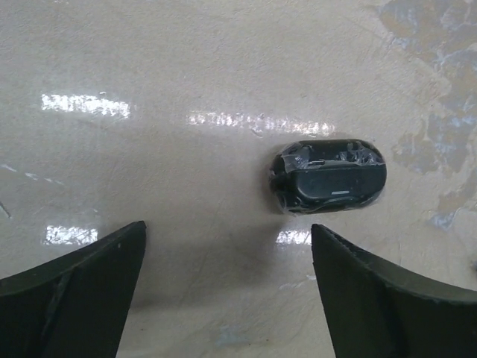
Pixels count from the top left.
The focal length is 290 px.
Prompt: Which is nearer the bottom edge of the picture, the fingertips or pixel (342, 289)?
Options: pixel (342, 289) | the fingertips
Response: pixel (342, 289)

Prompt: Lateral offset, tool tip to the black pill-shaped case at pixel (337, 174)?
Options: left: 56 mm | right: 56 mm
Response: right: 56 mm

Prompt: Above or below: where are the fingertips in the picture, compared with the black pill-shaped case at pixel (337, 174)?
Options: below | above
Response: below

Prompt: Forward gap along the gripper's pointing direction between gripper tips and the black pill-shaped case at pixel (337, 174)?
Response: 20 mm

